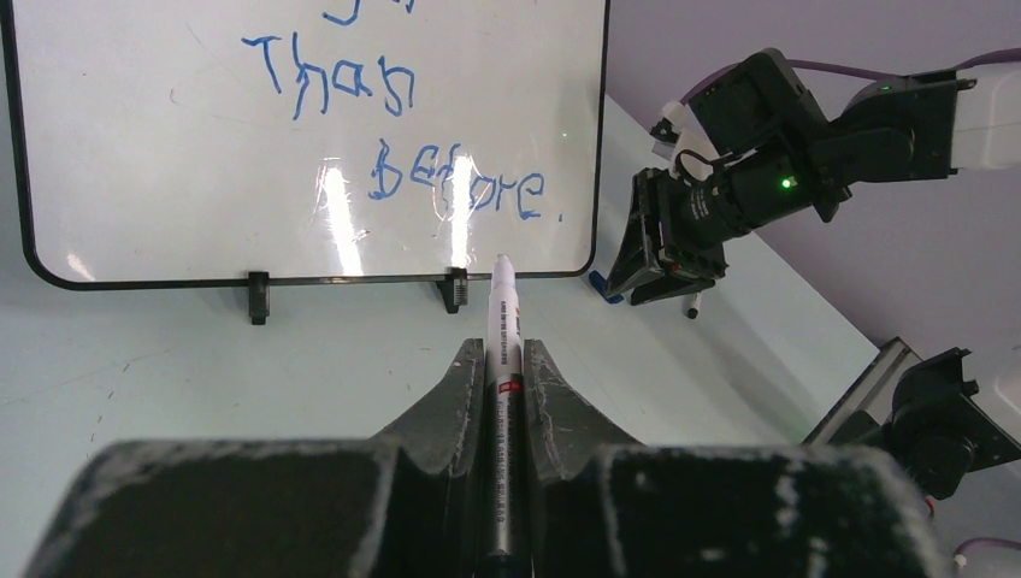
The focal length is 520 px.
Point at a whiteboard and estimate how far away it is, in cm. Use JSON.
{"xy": [328, 141], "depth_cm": 38.4}
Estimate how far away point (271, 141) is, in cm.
36.7
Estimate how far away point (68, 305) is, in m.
0.34
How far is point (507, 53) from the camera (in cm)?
43.9
